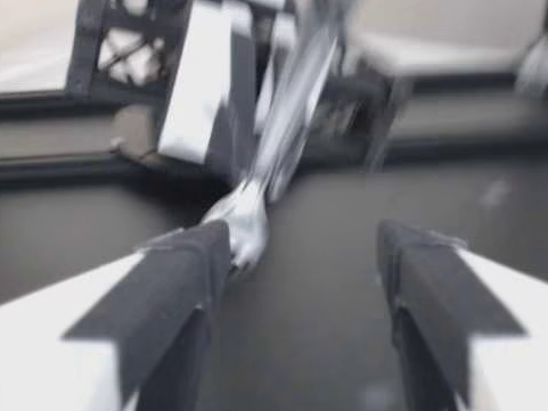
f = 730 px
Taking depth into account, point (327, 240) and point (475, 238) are 13.7 cm apart.
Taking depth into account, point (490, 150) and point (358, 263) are 28.0 cm apart.
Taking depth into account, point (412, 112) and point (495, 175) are 18.1 cm apart.
